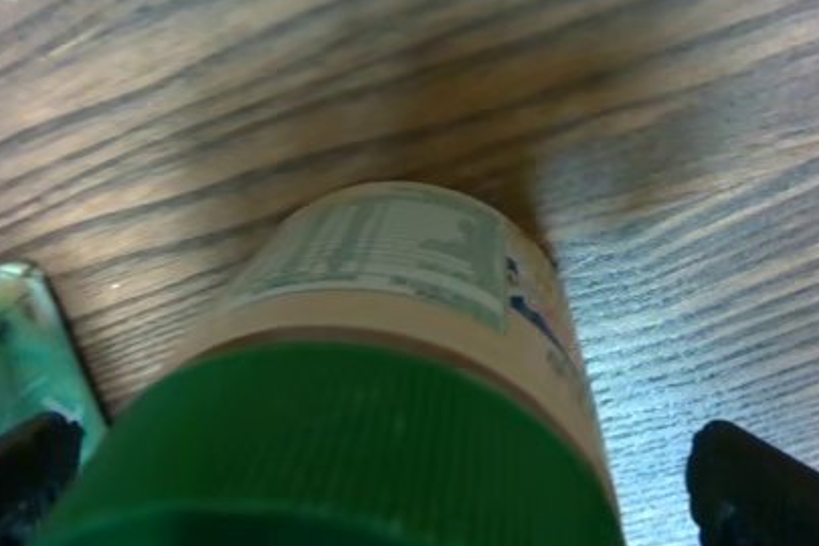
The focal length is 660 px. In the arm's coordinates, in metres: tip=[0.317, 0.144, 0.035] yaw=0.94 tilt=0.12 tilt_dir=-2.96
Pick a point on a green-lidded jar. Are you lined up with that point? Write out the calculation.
Green-lidded jar: pixel (358, 437)
Where the gripper would land: (419, 307)
Gap right in the image: about 0.000 m
Gap up in the image: about 0.029 m, ignoring height (the point only appears below the landing spot because of the viewpoint)
Image right, in the arm's axes = (cos(yaw), sin(yaw)) = (cos(0.94), sin(0.94)) = (0.590, 0.808)
Image up, in the arm's axes = (-sin(yaw), cos(yaw)) = (-0.808, 0.590)
Move = gap right * image right + gap up * image up = 0.000 * (0.590, 0.808) + 0.029 * (-0.808, 0.590) = (-0.023, 0.017) m
New position = tip + move = (0.317, 0.144) + (-0.023, 0.017) = (0.294, 0.161) m
Distance to move = sqrt((-0.023)^2 + 0.017^2) = 0.029 m
Lined up (within 0.02 m)? 0.029 >= 0.02, so no
